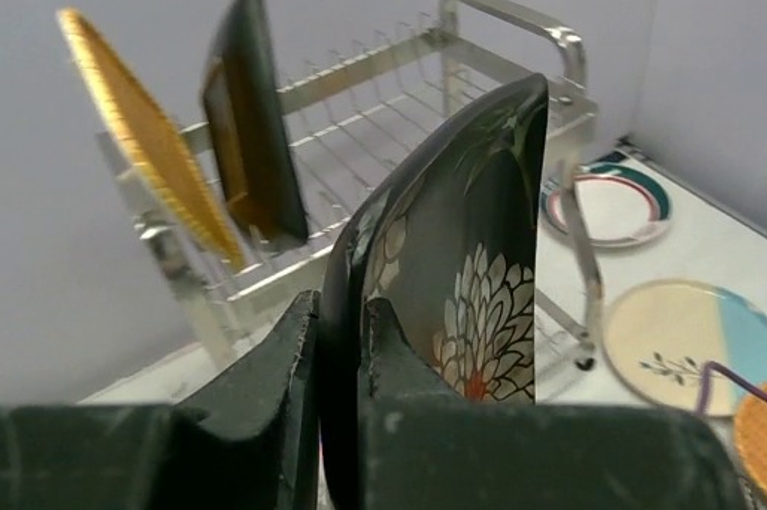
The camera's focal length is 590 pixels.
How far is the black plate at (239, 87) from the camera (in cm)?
43.3
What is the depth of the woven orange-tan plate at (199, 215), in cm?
40.5
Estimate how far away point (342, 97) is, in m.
0.747
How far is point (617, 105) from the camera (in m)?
1.009
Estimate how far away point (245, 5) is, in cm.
39.1
